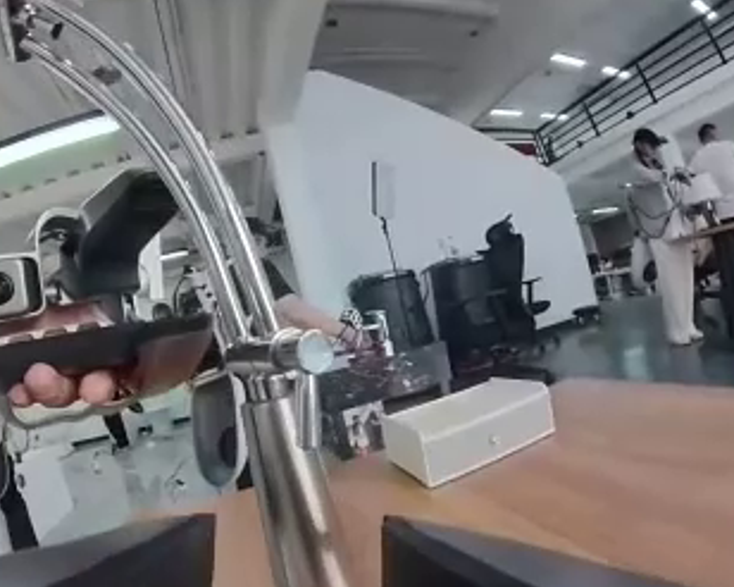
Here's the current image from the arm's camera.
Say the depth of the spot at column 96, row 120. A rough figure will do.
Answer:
Somewhere near 1.71 meters.
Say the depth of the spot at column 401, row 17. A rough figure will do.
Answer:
Somewhere near 5.29 meters.
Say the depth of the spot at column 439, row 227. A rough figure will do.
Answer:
Somewhere near 3.73 meters.
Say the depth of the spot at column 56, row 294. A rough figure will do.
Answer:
Somewhere near 0.16 meters.
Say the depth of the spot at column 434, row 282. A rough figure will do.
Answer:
Somewhere near 3.49 meters.
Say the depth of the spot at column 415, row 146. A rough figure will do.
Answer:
Somewhere near 3.84 meters.
